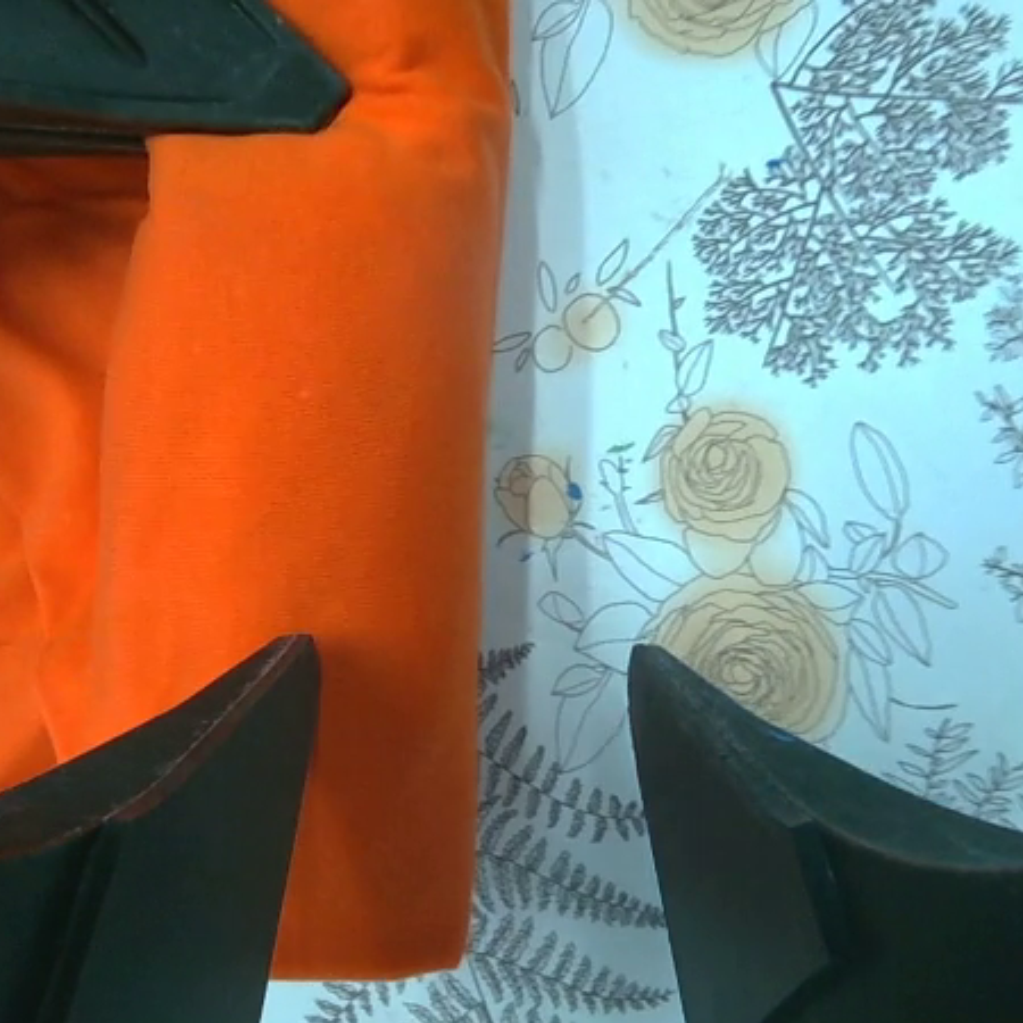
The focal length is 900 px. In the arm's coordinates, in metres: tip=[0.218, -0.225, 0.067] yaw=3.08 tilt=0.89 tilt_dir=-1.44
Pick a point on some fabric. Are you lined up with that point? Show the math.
Fabric: pixel (148, 362)
Spot straight below the gripper: (523, 633)
Error right in the picture ≈ -0.059 m
Error up in the picture ≈ 0.052 m
Picture right, in the arm's axes = (cos(yaw), sin(yaw)) = (cos(3.08), sin(3.08)) = (-0.998, 0.062)
Picture up, in the arm's axes = (-sin(yaw), cos(yaw)) = (-0.062, -0.998)
Move = error right · picture right + error up · picture up = -0.059 · (-0.998, 0.062) + 0.052 · (-0.062, -0.998) = (0.056, -0.056) m
Target = tip + move = (0.218, -0.225) + (0.056, -0.056) = (0.274, -0.281) m
Distance to move = √(0.056² + (-0.056)²) = 0.079 m
Lined up (within 0.02 m)? 0.079 ≥ 0.02, so no
